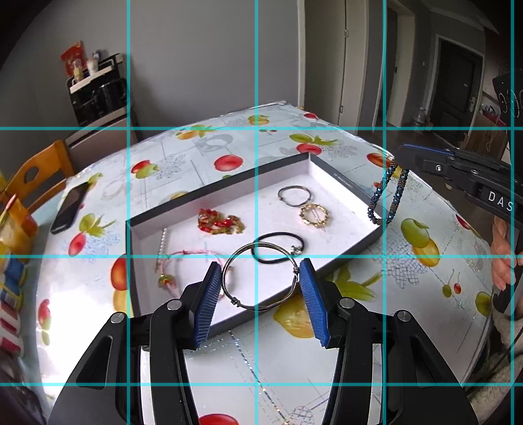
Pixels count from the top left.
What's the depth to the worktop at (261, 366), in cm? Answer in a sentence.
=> It's 14.5 cm away.
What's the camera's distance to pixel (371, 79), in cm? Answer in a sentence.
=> That's 162.6 cm.
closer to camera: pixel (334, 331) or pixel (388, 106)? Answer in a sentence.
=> It looks like pixel (334, 331) is nearer.
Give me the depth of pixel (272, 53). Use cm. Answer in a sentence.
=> The camera is 113.9 cm from pixel (272, 53).
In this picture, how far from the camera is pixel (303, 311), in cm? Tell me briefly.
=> Close to 18.1 cm.
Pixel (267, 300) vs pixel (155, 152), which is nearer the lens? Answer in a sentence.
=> It looks like pixel (267, 300) is nearer.
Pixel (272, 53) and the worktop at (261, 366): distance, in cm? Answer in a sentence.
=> It's about 167.6 cm.
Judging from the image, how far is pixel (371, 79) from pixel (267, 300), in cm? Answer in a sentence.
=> I get 250.2 cm.
